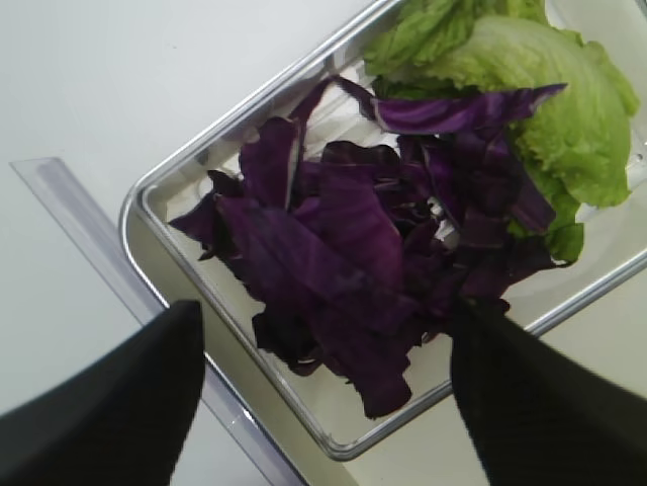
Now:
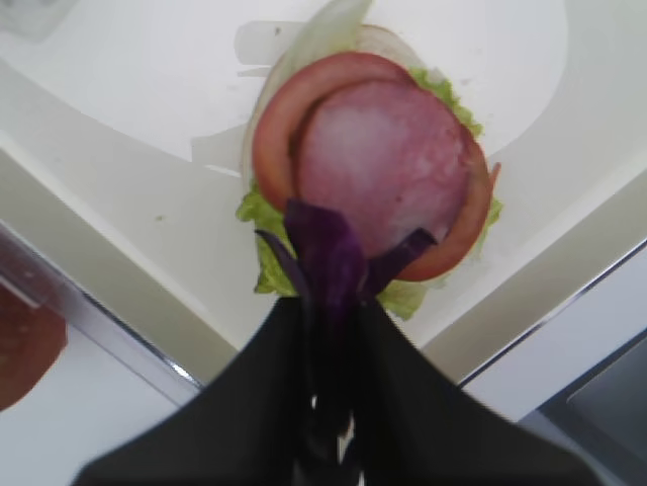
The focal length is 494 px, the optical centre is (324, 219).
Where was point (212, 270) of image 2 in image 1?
out of view
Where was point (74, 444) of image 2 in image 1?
out of view
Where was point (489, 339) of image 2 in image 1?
out of view
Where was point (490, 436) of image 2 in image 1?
on the gripper
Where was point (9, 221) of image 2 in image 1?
out of view
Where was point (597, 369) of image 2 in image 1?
out of view
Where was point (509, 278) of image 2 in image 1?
out of view
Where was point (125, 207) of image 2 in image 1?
out of view
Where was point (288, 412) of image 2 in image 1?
on the gripper
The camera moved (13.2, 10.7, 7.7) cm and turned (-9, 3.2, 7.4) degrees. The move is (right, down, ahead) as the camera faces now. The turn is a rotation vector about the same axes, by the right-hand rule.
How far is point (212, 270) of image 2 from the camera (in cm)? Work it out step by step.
In image 1: out of view, so can't triangulate
Depth by eye ≈ 21.2 cm
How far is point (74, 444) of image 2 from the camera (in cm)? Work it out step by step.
In image 1: out of view, so can't triangulate
Depth by eye ≈ 23.7 cm
